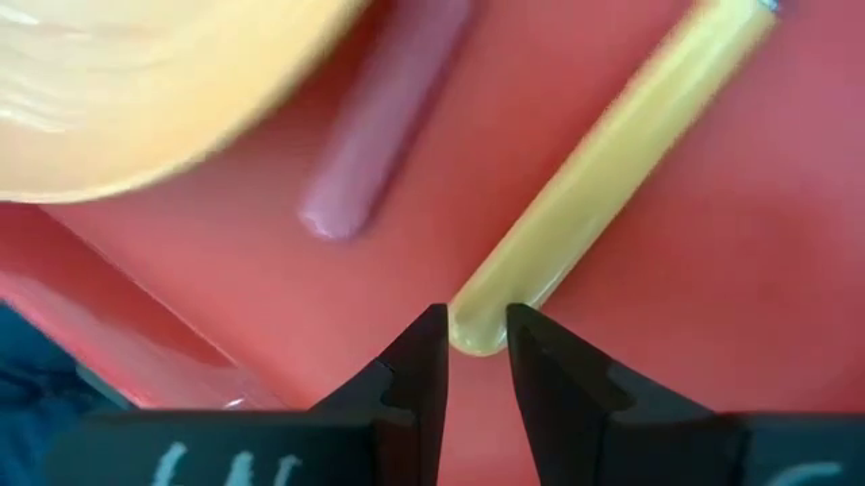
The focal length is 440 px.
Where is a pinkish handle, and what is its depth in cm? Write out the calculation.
Position in the image: (380, 115)
Edge pixels: (349, 95), (414, 127)
Size in pixels = √((414 − 349)² + (127 − 95)²) = 72 px
Real size ≈ 1.8 cm
Distance from the camera = focal length × real size ÷ size in pixels = 440 × 1.8 ÷ 72 = 11.0 cm
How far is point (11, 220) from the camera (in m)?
0.140
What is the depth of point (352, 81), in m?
0.106
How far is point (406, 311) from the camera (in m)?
0.125
